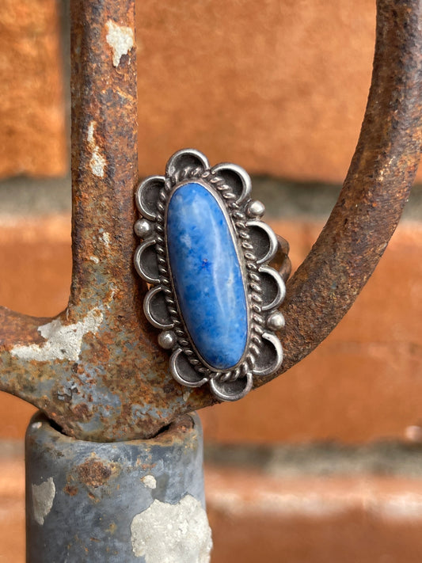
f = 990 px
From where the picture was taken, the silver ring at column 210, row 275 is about 11.8 cm away.
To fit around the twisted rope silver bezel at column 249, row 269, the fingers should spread 1.2 cm.
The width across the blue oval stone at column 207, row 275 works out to 0.8 cm.
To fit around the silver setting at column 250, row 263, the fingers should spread 1.7 cm.
